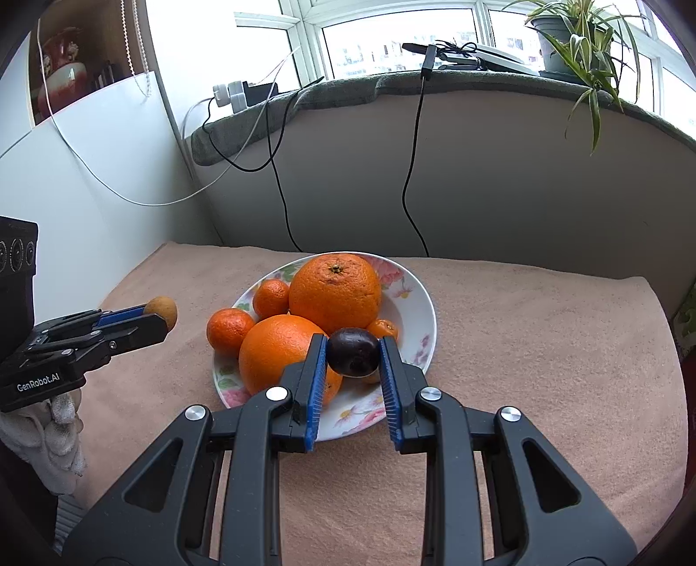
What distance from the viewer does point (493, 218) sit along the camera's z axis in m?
0.353

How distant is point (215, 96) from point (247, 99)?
0.219ft

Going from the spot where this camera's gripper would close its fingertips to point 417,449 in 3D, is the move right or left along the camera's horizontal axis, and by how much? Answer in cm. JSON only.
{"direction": "right", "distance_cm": 1.9}

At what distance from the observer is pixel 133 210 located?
40.9 centimetres

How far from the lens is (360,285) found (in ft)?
0.639

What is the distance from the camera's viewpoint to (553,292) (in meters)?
0.204

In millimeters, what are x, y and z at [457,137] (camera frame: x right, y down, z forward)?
(143, -182, 300)

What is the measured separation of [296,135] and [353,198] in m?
0.139

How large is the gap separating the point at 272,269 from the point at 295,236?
8.06 inches

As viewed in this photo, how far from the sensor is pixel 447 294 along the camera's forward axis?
23.8cm

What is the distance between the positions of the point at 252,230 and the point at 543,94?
1.940ft

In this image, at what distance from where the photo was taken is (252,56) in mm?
640

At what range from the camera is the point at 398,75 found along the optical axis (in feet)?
0.908

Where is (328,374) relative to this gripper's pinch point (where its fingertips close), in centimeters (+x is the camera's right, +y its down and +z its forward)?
(-1.4, 2.2, 2.0)

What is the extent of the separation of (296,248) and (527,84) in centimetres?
49.7

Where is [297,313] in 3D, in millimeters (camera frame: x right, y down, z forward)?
(-39, 29, 200)

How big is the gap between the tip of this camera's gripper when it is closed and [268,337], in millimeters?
54

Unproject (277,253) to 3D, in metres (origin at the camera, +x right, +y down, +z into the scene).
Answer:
(-0.098, -0.030, 0.357)

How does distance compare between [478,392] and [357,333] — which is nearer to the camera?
[357,333]

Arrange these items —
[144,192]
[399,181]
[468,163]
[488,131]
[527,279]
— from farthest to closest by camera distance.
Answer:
[144,192], [399,181], [468,163], [488,131], [527,279]

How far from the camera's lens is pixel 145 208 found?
17.22 inches

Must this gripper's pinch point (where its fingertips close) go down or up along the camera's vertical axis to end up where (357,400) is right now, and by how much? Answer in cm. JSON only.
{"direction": "down", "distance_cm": 4.6}

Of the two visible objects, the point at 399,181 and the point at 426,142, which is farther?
the point at 399,181

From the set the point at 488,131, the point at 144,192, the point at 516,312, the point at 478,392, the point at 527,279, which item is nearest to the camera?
the point at 478,392

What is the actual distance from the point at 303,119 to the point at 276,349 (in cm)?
35.2

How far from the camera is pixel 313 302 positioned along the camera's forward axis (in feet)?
0.624

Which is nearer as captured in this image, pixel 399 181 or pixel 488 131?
pixel 488 131
